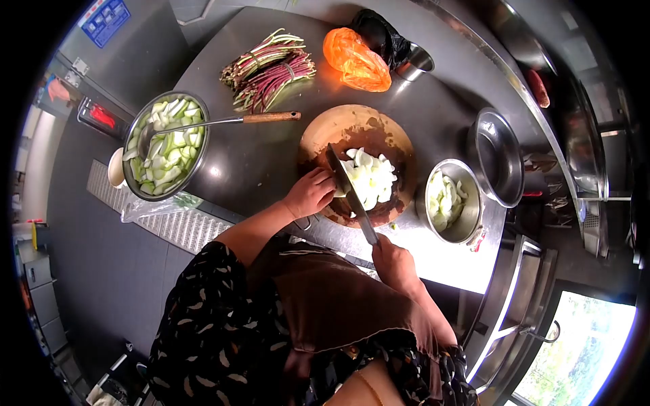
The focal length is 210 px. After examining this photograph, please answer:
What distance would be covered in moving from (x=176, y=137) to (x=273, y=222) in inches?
12.22

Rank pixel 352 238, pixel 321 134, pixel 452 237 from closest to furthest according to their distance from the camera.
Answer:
pixel 321 134 → pixel 352 238 → pixel 452 237

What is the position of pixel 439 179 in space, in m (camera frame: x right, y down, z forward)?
(0.334, -0.107, 0.569)

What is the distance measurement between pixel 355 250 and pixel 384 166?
0.777 feet

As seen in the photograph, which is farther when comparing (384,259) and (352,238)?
(352,238)

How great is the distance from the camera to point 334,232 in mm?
539

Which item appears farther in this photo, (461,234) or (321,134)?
(461,234)

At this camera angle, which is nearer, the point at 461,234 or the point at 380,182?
the point at 380,182

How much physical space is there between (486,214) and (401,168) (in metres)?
0.49

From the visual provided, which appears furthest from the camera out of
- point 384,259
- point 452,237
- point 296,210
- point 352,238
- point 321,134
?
point 452,237

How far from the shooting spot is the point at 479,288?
678 mm

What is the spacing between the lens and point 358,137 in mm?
510

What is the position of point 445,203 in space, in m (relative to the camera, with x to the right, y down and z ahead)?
(0.348, -0.032, 0.561)

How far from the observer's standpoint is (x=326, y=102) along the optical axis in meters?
0.55

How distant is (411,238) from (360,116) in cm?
38.6

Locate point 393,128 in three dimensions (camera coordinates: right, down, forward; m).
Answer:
(0.178, -0.244, 0.533)

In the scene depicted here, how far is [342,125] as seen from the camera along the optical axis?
502 mm

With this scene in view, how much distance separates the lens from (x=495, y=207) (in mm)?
705

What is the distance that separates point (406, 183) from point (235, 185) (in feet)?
1.50

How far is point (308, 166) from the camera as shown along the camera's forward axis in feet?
1.59

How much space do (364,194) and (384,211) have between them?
0.08 metres

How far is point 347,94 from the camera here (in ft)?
1.86

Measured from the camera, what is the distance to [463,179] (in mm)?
562
